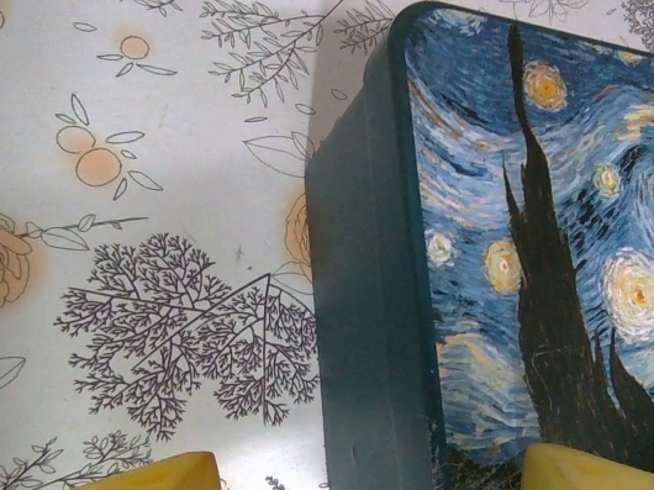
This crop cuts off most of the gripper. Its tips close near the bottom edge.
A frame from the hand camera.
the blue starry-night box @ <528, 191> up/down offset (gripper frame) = Up: 5 cm.
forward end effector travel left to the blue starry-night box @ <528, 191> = 4 cm.
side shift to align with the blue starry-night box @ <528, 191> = Right: 4 cm.
